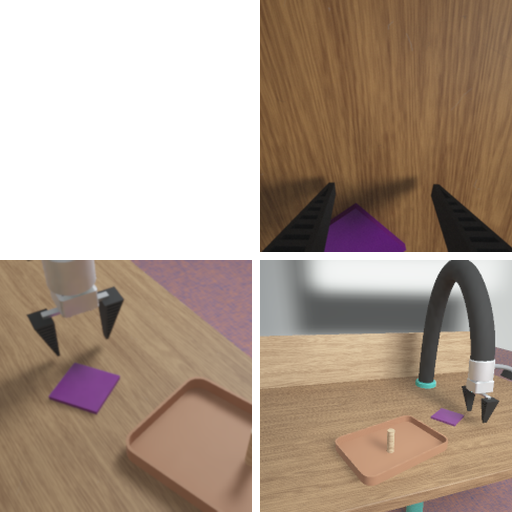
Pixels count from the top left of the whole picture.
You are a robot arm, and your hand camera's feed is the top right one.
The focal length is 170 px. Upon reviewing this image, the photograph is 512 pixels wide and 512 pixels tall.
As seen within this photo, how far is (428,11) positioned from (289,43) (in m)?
0.090

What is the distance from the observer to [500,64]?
0.126m

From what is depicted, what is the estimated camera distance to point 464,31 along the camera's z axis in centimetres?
11.5

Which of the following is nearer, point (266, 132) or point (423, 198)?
point (266, 132)

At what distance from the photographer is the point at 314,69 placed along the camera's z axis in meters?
0.113

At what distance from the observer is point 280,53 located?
0.350 ft

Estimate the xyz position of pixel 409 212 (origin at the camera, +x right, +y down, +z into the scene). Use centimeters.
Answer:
(2.3, 8.5, 17.3)

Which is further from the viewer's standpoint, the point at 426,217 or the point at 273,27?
the point at 426,217

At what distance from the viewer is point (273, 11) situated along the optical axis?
0.098m

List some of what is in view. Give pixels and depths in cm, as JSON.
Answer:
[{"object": "tile", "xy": [360, 233], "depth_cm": 16.9}]

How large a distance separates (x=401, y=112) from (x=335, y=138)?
56mm

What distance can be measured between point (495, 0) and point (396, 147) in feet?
0.378

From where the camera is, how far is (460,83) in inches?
5.05

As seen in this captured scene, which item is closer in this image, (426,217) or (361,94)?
(361,94)

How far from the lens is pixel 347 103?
0.408 ft

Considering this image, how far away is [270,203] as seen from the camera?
0.151 meters

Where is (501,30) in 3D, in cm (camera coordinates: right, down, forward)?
(7.4, -6.2, 11.8)

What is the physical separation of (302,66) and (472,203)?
0.636ft
